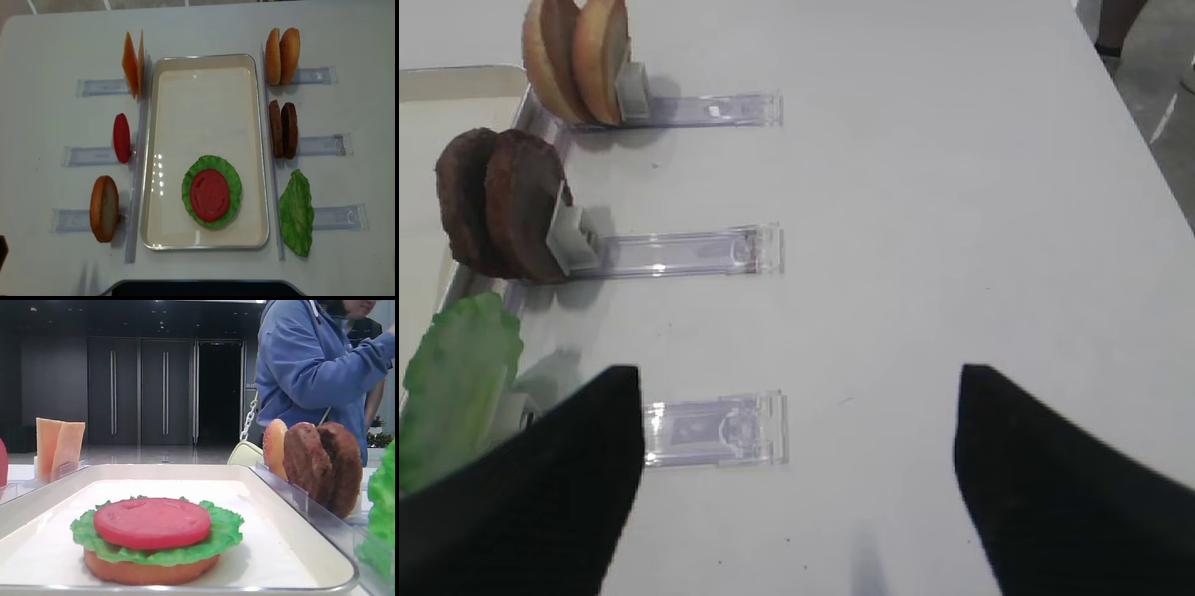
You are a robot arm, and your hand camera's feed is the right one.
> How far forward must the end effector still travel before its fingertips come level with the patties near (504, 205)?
209 mm along the approach axis.
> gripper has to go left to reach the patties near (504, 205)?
Yes
